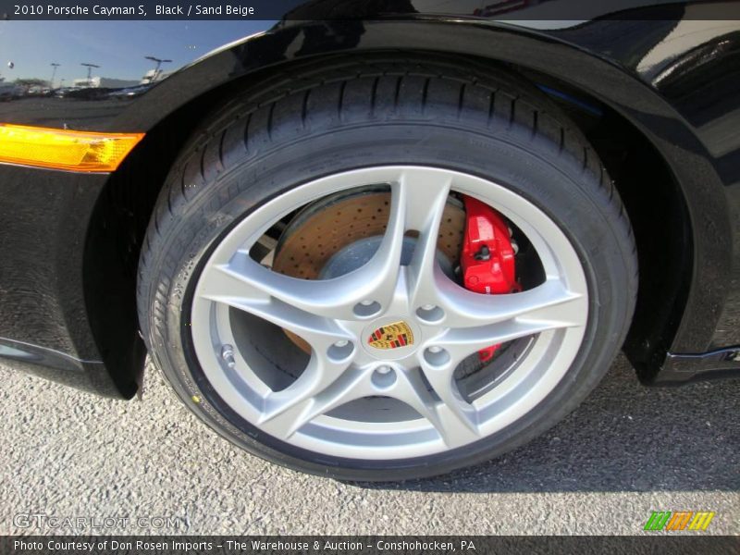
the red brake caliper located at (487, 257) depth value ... 1.3 meters
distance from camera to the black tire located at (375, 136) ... 1.1 meters
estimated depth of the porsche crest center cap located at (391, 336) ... 1.3 meters
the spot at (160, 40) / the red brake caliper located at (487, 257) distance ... 0.5 meters
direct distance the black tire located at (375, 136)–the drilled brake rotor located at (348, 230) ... 0.2 meters
